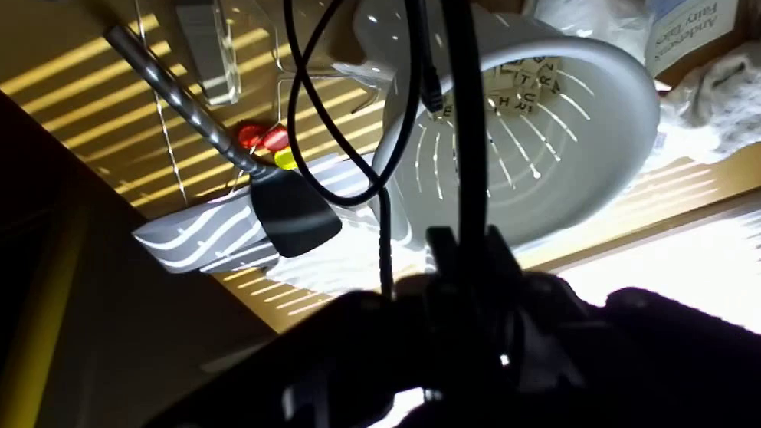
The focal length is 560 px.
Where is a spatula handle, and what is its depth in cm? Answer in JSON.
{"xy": [141, 58], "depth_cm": 51.4}
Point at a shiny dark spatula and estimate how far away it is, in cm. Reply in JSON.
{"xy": [301, 223], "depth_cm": 68.8}
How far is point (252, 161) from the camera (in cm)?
62.7
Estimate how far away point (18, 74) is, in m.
0.53
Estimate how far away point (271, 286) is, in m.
0.83
